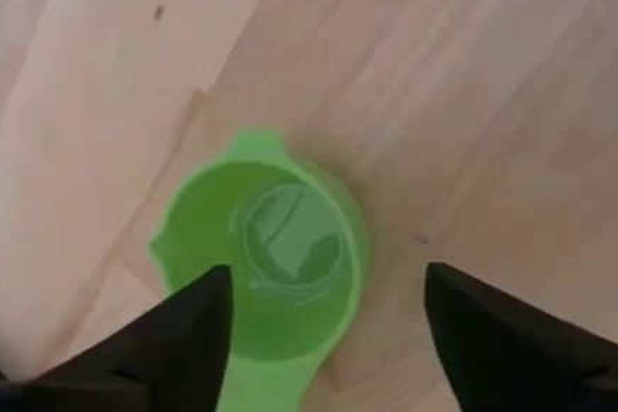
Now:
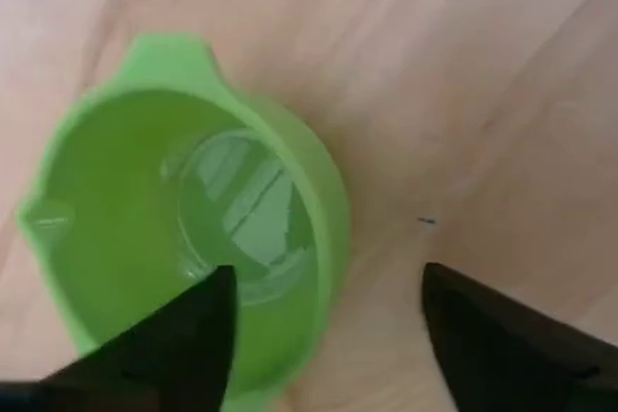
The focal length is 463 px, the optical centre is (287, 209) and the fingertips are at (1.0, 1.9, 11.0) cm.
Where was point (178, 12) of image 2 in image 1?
[245, 102]
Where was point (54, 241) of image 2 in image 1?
[169, 261]
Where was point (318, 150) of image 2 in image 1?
[346, 195]
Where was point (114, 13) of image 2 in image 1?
[197, 103]
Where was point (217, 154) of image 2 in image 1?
[274, 200]
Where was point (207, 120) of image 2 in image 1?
[269, 177]
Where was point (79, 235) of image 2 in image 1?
[184, 257]
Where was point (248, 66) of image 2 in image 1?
[295, 139]
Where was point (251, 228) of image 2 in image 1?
[299, 250]
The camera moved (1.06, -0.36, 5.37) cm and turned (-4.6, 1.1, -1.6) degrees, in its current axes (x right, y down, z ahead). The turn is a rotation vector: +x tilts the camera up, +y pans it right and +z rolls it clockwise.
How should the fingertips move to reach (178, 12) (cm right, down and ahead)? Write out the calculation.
Same point in image 1: (245, 102)
Lens distortion: small
With the camera's turn undone = (245, 102) rotated by (4.6, -1.1, 1.6) degrees = (239, 60)
Disparity in x = 239 - 178 = 61 px
Pixels from centre = 239 - 287 = -48 px
Depth = (focal length · move right - pixels from centre · move ahead) / disparity = (463 · 1.06 - (-48) · 5.37) / 61 = (490.78 - (-257.76)) / 61 = 748.54 / 61 = 12.3 cm
Right of the camera = (x - centre x) · depth / focal length = (178 - 287) · 12.3 / 463 = -2.9 cm
Down from the camera = (y - centre y) · depth / focal length = (12 - 209) · 12.3 / 463 = -5.2 cm
From the fingertips = (right, down, depth) - fingertips = (-2.9, -5.2, 12.3) - (1.0, 1.9, 11.0) = (-3.9, -7.1, 1.3) cm
If I closed now, would that point be between the fingertips? no
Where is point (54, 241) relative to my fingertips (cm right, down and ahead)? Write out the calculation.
Same point in image 1: (169, 261)
Lens distortion: small
With the camera's turn undone = (169, 261) rotated by (4.6, -1.1, 1.6) degrees = (159, 220)
Disparity in x = 159 - 54 = 105 px
Pixels from centre = 159 - 287 = -128 px
Depth = (focal length · move right - pixels from centre · move ahead) / disparity = (463 · 1.06 - (-128) · 5.37) / 105 = (490.78 - (-687.36)) / 105 = 1178.14 / 105 = 11.2 cm
Right of the camera = (x - centre x) · depth / focal length = (54 - 287) · 11.2 / 463 = -5.6 cm
Down from the camera = (y - centre y) · depth / focal length = (241 - 209) · 11.2 / 463 = 0.8 cm
From the fingertips = (right, down, depth) - fingertips = (-5.6, 0.8, 11.2) - (1.0, 1.9, 11.0) = (-6.6, -1.1, 0.2) cm
If I closed now, would that point be between the fingertips? no
